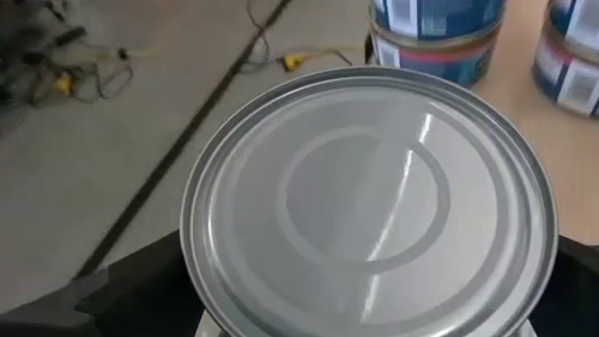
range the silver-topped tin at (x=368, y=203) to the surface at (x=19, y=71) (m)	2.863
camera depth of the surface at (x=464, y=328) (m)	0.071
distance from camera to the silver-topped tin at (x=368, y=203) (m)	0.091
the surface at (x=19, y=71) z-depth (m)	2.364
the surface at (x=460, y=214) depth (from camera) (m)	0.084
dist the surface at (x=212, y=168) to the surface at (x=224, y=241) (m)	0.020
